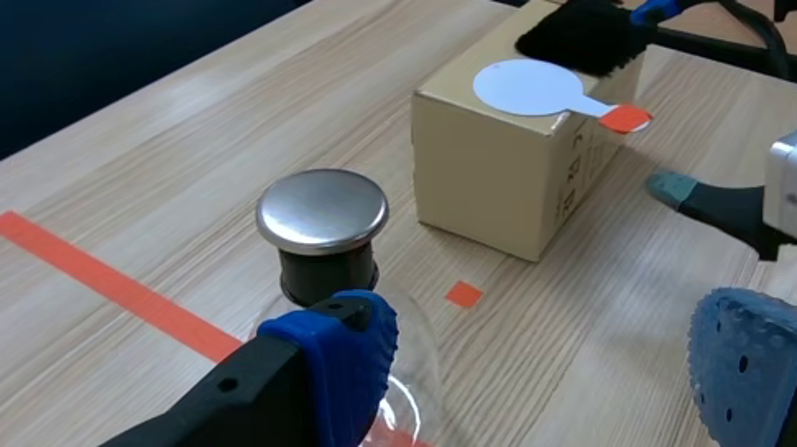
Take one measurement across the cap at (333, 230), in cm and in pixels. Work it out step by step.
Real size ≈ 4.2 cm
Endpoints: (275, 246), (388, 216)
Size in the image = sqrt((388 - 275)^2 + (246 - 216)^2) = 117 px
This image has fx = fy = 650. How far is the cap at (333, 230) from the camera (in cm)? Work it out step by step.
Distance = focal length * real size / size in the image = 650 * 4.2 / 117 = 23.3 cm
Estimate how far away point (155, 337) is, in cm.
38.7
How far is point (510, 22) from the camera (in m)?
0.47
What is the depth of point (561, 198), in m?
0.44
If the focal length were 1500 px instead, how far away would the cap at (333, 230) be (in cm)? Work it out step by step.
Distance = focal length * real size / size in the image = 1500 * 4.2 / 117 = 53.8 cm
